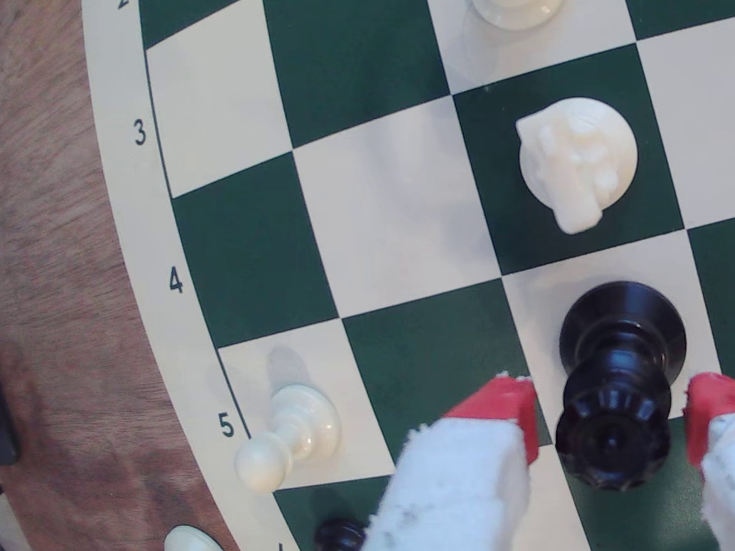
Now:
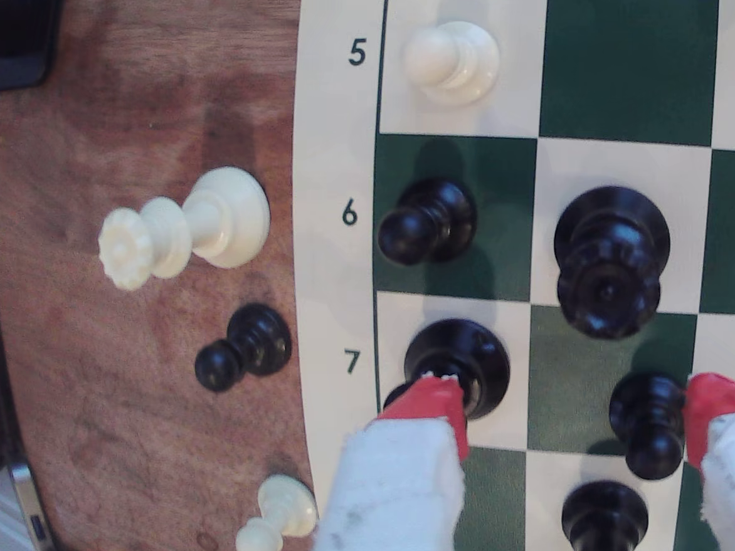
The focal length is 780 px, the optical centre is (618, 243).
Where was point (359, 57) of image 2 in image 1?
[230, 428]
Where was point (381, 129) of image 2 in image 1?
[275, 484]
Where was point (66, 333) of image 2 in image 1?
out of view
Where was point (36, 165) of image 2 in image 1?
[46, 522]
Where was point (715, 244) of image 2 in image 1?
[594, 519]
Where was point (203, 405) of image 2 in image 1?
out of view
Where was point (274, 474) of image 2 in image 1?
out of view
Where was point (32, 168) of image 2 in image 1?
[45, 524]
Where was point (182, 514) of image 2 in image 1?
out of view
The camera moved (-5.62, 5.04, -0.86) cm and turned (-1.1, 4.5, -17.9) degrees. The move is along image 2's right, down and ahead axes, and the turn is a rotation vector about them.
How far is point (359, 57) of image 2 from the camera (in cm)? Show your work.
In image 1: (230, 428)
Lens distortion: too large to triangulate
Depth ≈ 16.0 cm
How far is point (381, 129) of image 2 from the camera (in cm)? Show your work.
In image 1: (275, 484)
Lens distortion: too large to triangulate
Depth ≈ 16.3 cm
